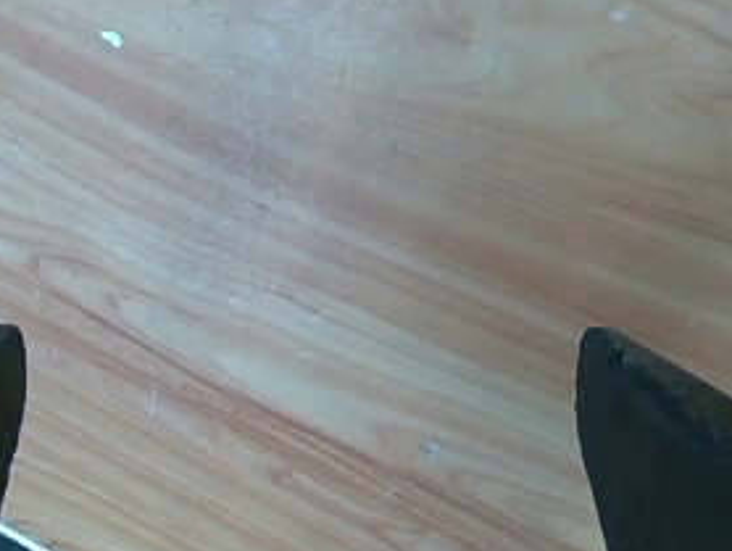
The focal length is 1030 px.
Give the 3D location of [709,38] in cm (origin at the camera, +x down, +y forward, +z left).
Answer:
(-5.0, 21.5, -7.2)

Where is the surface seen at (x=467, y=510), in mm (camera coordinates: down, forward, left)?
(55, 249, -24)

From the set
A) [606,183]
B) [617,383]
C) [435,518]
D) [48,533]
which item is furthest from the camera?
[48,533]

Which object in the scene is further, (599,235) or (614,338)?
(599,235)

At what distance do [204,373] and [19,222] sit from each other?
6.4 cm

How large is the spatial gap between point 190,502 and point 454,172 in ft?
0.362

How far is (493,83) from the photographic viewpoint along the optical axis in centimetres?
22.8

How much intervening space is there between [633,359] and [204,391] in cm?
15.0

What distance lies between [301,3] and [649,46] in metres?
0.078

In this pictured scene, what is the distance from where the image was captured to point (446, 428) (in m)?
0.246

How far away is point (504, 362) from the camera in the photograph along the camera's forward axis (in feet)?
0.786

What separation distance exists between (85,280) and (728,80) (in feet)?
0.530

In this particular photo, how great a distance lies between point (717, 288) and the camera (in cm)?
22.5

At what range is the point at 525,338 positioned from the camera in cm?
23.7

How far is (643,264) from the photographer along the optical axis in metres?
0.227

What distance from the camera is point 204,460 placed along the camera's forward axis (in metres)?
0.264

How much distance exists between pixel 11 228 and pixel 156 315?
47 mm

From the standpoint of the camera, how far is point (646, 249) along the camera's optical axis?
227 mm

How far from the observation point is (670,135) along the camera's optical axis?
221 mm

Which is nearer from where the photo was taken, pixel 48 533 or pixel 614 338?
pixel 614 338

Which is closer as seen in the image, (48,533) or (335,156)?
(335,156)

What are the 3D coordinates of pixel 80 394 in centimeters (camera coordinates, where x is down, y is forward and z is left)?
(3.1, 27.0, 7.6)

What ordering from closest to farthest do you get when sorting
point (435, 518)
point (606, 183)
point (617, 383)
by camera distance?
1. point (617, 383)
2. point (606, 183)
3. point (435, 518)
